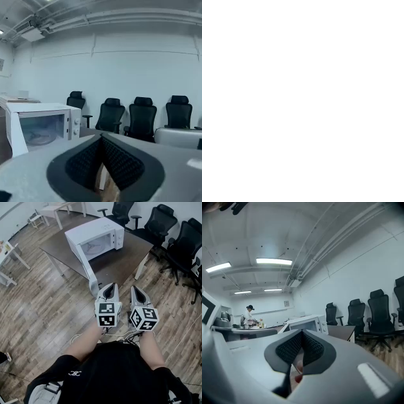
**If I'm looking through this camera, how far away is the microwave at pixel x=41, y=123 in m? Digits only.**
0.74

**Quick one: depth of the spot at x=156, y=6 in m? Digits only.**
1.48

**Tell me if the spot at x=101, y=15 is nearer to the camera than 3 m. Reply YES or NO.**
YES

